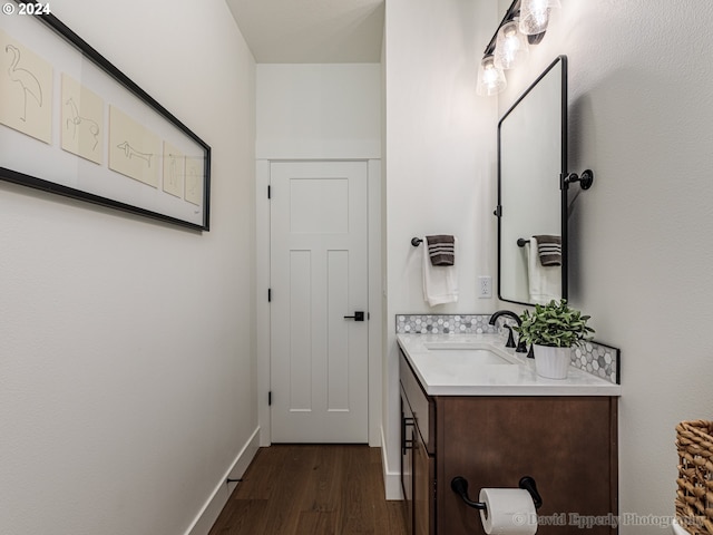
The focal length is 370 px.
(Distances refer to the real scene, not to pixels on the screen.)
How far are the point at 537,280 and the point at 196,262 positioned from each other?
152 cm

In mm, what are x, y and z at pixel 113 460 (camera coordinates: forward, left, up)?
(1102, 734, -583)

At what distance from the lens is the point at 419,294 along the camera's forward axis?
2035 mm

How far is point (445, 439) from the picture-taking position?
112 cm

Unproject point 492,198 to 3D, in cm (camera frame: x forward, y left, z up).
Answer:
(205, -77, 38)

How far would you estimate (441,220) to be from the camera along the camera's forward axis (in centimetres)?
204

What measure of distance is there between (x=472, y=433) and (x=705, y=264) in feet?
2.40

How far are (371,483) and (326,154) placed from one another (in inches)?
85.9

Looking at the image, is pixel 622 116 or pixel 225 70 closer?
pixel 622 116

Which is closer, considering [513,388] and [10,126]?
[10,126]

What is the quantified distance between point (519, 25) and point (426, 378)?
4.82 ft

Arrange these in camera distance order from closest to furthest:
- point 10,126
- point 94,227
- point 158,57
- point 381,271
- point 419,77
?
1. point 10,126
2. point 94,227
3. point 158,57
4. point 419,77
5. point 381,271

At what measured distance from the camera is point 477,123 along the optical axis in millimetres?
2049

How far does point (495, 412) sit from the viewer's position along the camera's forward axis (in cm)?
112

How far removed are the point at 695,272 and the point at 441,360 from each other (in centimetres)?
85

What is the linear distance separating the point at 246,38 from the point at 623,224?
7.95ft

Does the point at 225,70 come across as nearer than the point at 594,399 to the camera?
No

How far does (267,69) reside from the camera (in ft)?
8.79

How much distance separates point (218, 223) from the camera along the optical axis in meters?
1.98

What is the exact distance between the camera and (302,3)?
2.08 metres

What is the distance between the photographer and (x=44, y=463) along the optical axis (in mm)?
869

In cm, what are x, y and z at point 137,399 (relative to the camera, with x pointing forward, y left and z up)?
(122, 73, -44)

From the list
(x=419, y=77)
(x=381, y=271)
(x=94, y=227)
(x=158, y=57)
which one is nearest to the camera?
(x=94, y=227)
